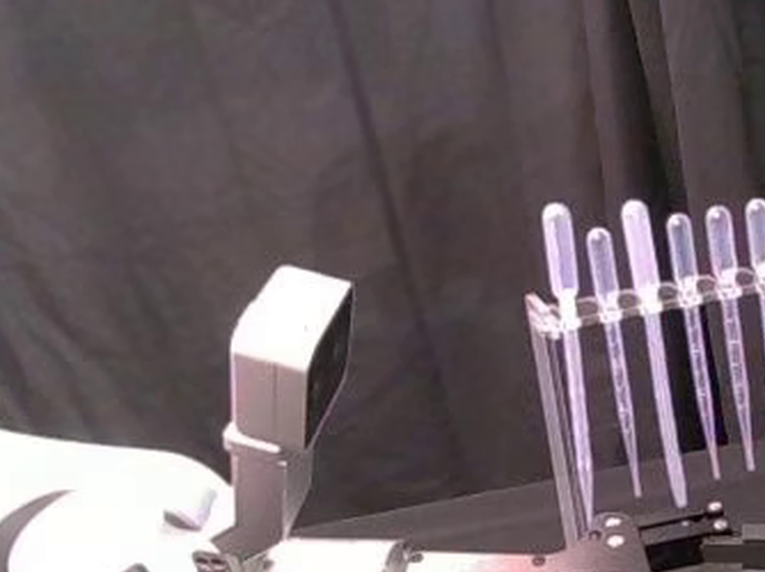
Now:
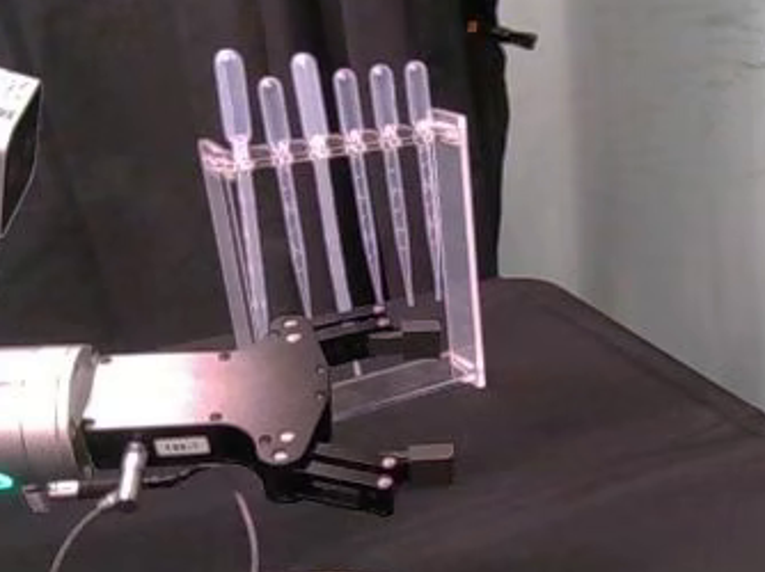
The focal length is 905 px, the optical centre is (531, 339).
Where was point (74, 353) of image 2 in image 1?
[386, 550]
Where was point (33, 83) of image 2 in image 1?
[342, 287]
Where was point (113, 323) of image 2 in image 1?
[457, 450]
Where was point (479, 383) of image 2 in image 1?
out of view
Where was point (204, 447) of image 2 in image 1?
out of view
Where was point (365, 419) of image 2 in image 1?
out of view
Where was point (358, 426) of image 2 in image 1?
out of view
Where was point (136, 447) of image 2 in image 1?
out of view
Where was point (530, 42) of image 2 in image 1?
out of view
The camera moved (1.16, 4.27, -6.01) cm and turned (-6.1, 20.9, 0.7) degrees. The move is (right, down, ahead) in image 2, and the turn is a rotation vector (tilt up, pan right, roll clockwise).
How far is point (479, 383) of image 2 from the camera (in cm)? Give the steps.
In image 1: out of view, so can't triangulate
Depth ≈ 65.9 cm
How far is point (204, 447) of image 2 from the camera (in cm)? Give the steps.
In image 1: out of view, so can't triangulate
Depth ≈ 37.6 cm
